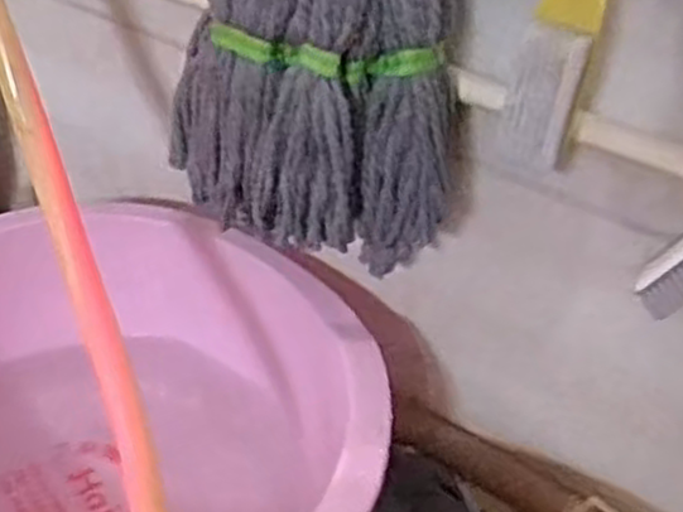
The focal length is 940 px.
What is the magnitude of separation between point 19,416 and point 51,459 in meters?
0.045

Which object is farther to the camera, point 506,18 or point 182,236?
point 182,236

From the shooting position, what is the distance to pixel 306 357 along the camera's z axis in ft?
2.381

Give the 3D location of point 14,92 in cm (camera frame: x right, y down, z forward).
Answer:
(-20.2, -10.1, 57.6)

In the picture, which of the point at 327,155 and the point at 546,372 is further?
the point at 546,372

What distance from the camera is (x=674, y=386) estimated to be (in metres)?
0.697

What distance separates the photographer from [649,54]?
0.572 meters

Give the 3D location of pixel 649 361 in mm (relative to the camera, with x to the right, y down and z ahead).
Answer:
(223, 77, 695)

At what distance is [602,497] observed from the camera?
0.772m

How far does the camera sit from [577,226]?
65.9cm

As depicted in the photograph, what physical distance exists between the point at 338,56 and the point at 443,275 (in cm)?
25.8

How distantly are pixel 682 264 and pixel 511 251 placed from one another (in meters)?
0.157

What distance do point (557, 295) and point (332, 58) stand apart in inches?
10.77

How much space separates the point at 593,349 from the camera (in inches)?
28.03

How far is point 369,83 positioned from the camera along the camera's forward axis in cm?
56.3

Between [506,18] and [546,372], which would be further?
[546,372]

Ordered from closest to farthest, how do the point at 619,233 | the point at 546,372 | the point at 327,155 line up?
the point at 327,155, the point at 619,233, the point at 546,372

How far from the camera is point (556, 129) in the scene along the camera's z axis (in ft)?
1.750

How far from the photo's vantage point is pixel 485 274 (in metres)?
0.721

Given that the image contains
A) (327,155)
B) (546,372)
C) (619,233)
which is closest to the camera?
(327,155)

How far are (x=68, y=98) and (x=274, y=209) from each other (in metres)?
0.327

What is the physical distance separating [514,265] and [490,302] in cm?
4.3

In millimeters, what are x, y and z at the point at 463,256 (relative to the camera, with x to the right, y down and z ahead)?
(92, 1, 721)
